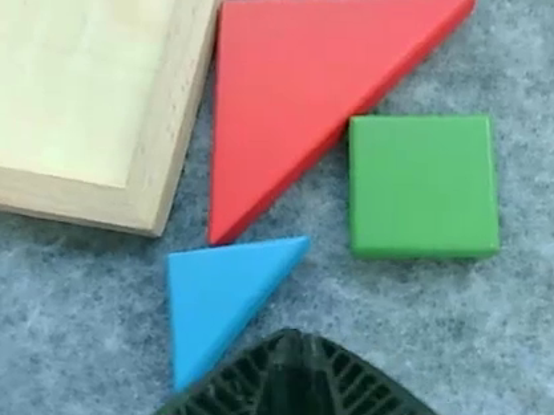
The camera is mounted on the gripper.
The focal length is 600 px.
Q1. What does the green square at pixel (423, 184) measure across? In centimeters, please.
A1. 3.5 centimeters

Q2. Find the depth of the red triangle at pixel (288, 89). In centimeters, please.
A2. 15.2 centimeters

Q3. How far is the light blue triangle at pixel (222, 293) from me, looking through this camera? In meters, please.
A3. 0.139 meters

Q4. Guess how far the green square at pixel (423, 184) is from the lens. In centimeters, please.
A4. 14.3 centimeters

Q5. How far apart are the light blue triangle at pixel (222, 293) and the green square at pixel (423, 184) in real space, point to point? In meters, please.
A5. 0.054 meters

